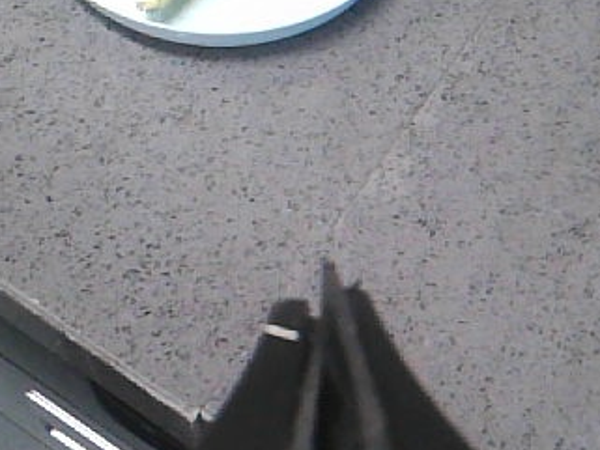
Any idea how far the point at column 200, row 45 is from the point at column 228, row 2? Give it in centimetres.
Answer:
About 3.2 cm.
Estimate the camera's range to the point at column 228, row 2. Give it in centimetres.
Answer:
Close to 42.3 cm.
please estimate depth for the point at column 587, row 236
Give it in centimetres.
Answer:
37.5 cm, roughly.
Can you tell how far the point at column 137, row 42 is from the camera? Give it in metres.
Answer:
Looks like 0.414 m.
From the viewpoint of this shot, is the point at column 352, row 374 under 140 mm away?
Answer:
yep
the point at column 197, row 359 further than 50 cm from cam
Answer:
nope
